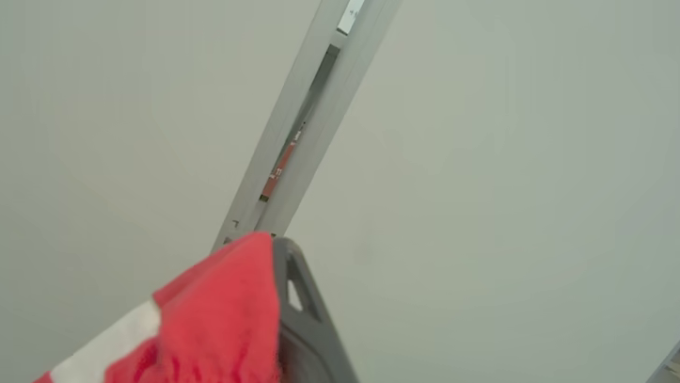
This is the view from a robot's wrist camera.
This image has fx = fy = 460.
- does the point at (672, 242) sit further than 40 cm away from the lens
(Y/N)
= Y.
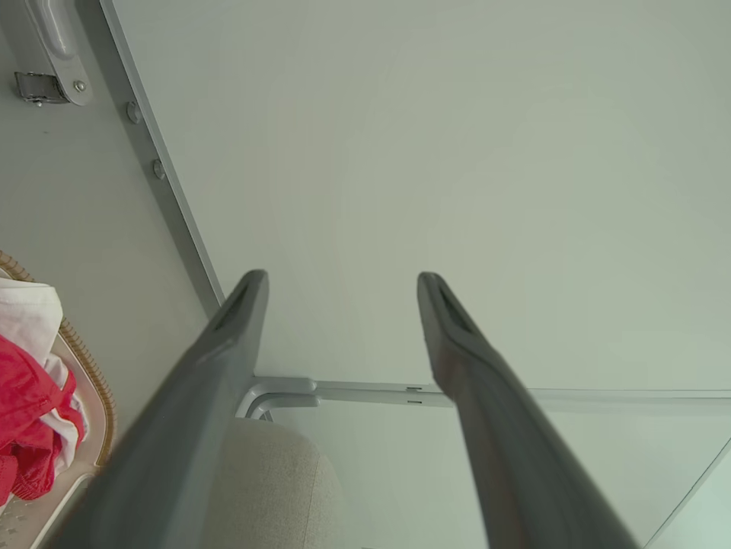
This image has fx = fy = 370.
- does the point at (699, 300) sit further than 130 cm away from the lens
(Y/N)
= N.
